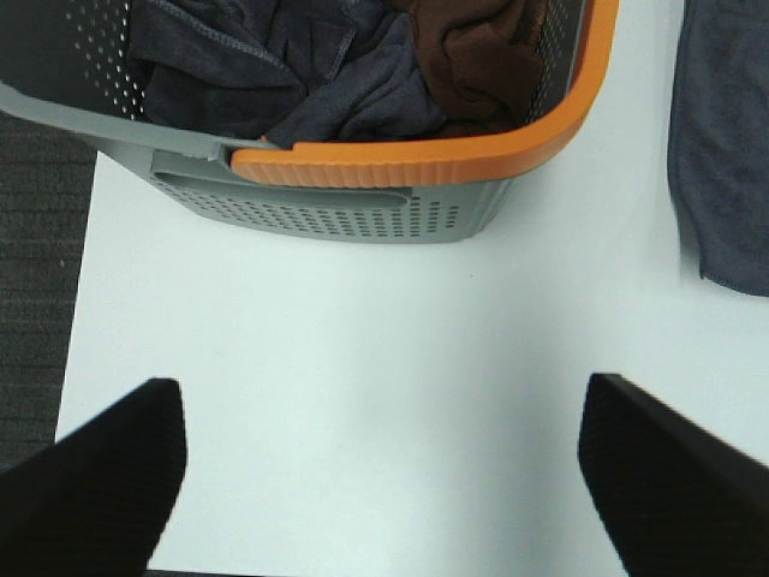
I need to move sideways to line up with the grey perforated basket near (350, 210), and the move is 1.4 cm left.
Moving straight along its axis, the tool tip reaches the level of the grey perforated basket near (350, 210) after 20.1 cm.
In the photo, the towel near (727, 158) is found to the right of the gripper.
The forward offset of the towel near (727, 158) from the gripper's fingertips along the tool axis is 30.6 cm.
